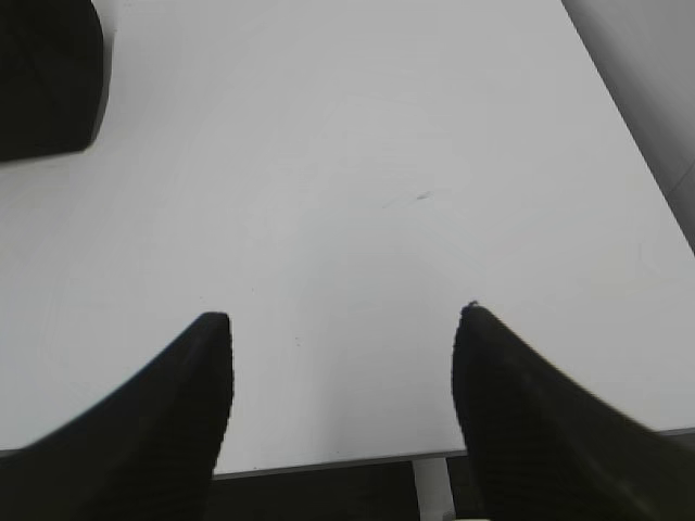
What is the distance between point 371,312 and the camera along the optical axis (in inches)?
11.00

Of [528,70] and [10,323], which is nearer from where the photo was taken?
[10,323]

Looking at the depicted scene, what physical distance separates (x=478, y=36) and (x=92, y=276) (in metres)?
0.300

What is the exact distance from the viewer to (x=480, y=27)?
0.387 meters

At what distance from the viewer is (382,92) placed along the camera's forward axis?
0.360 meters

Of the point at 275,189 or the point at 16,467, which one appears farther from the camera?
the point at 275,189

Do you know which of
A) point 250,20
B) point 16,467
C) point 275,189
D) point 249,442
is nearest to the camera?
point 16,467

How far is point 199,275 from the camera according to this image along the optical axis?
11.71 inches

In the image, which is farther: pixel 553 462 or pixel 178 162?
pixel 178 162

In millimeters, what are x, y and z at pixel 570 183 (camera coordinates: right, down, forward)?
(129, -33, 313)

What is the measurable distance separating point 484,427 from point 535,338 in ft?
0.591

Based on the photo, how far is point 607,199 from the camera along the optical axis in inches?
12.08

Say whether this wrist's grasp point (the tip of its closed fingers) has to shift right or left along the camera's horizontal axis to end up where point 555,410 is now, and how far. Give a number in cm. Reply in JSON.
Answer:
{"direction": "right", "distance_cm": 3.1}

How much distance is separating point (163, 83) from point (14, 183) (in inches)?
4.62

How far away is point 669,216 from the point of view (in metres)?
0.299

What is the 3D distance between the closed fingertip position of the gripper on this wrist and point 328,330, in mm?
156

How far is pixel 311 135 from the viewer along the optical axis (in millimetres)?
345

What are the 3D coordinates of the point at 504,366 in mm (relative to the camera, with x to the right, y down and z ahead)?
(26, 22, 92)

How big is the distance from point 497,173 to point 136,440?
0.929 ft

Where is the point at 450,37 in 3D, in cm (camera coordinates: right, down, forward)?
(7.2, -14.6, 38.4)

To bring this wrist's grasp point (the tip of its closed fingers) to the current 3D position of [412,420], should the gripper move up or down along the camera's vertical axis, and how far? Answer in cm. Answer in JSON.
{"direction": "down", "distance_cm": 5.9}

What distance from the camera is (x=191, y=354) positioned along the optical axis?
0.096m

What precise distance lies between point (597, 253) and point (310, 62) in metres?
0.229

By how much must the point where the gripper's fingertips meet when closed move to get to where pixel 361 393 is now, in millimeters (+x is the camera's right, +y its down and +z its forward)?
(7, 49, 137)

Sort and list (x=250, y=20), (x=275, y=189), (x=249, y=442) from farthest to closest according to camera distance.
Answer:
(x=250, y=20) > (x=275, y=189) > (x=249, y=442)

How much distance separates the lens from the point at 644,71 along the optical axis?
37.4 centimetres
